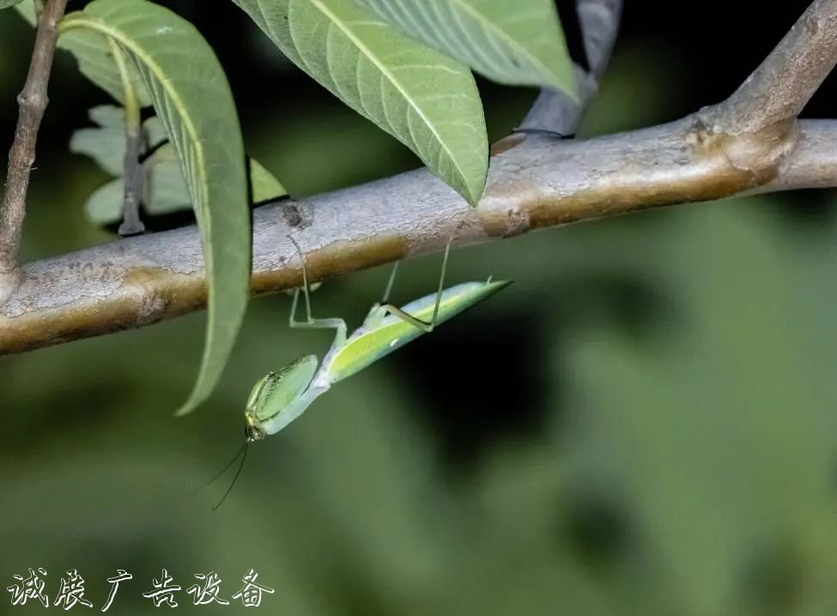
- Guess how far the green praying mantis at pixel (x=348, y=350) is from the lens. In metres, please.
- 0.141 metres.
